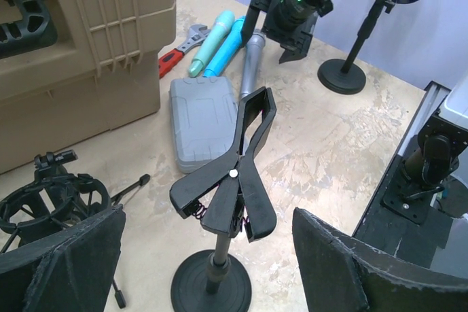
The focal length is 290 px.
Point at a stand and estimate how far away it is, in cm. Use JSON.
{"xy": [210, 292], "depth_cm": 38.8}
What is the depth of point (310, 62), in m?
0.702
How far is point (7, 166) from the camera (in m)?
0.455
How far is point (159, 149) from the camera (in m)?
0.524
